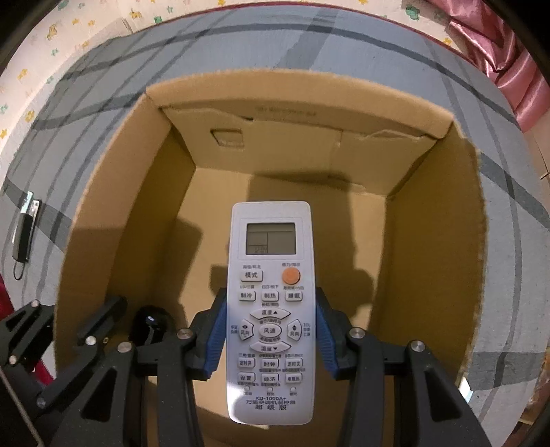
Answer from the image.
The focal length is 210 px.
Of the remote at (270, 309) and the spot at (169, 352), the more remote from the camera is the remote at (270, 309).
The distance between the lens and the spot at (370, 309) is 158 mm.
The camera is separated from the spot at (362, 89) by 85 mm.
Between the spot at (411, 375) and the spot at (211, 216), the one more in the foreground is the spot at (411, 375).
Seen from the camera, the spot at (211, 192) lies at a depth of 203 mm.
